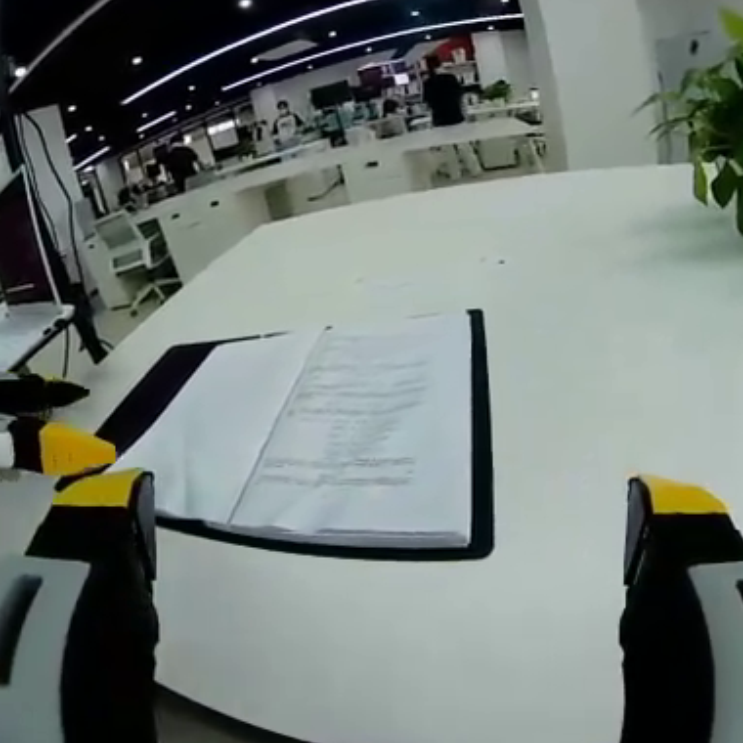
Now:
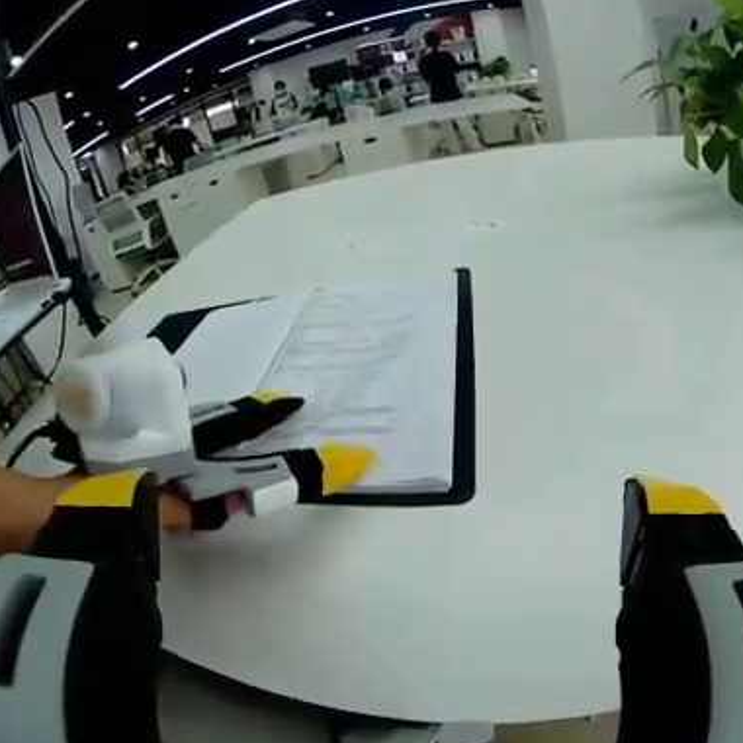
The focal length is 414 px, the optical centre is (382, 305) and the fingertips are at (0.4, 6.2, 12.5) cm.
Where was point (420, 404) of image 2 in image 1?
[437, 455]
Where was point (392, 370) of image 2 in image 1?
[408, 419]
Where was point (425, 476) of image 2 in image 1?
[443, 530]
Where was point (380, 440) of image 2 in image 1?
[396, 492]
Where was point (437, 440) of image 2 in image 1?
[454, 493]
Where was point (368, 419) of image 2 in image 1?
[384, 470]
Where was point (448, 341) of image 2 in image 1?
[463, 387]
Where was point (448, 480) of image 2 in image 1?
[467, 535]
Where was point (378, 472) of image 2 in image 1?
[395, 524]
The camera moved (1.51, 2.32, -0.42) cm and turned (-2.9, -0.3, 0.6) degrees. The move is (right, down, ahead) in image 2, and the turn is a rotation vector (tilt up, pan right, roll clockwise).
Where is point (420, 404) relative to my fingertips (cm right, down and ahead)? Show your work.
Match in image 1: (437, 455)
Lens distortion: too large to triangulate
Depth by eye ≈ 30.8 cm
Right of the camera ≈ 2.9 cm
Down from the camera ≈ 7.5 cm
Offset = (right, down, depth) - fingertips = (2.9, 7.5, 30.8) - (0.4, 6.2, 12.5) = (2.5, 1.3, 18.3) cm
Between the fingers? no
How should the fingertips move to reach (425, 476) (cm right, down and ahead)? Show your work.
Match in image 1: (443, 530)
Lens distortion: too large to triangulate
Depth by eye ≈ 24.8 cm
Right of the camera ≈ 2.7 cm
Down from the camera ≈ 10.9 cm
Offset = (right, down, depth) - fingertips = (2.7, 10.9, 24.8) - (0.4, 6.2, 12.5) = (2.3, 4.7, 12.3) cm
Between the fingers? no
